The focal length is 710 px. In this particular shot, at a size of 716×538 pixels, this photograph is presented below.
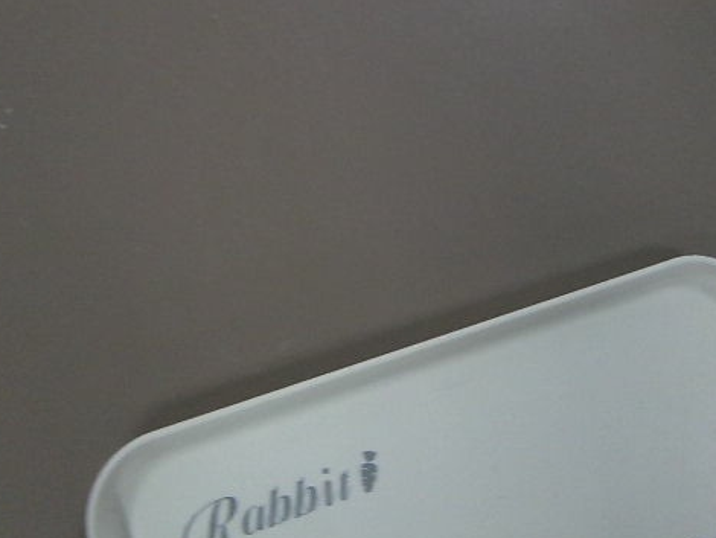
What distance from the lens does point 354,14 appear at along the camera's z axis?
1.065 ft

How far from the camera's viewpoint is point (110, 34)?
31.5 centimetres

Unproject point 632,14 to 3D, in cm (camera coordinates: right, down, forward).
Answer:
(13.5, -12.5, 33.6)

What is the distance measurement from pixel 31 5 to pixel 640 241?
29.5 centimetres

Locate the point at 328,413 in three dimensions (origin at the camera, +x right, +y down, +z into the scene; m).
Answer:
(-0.013, 0.062, 0.308)

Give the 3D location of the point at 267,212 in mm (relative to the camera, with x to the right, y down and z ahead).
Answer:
(-40, -25, 314)

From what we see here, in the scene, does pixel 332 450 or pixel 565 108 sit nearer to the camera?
pixel 332 450

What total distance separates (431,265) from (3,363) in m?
0.184

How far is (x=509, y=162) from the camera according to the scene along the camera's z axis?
0.325 metres

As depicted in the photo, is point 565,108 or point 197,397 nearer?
point 197,397

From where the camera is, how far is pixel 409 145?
322mm

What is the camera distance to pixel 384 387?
311 millimetres

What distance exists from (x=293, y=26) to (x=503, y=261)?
0.473 feet

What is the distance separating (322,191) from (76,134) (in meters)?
0.108

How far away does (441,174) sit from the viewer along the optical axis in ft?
1.057

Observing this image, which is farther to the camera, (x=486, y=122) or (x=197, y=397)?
(x=486, y=122)

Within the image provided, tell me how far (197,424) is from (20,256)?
0.103 m

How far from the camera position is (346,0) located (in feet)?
1.065

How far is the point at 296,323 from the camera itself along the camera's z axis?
1.022ft

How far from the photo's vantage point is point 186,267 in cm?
31.0

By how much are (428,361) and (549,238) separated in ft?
0.262
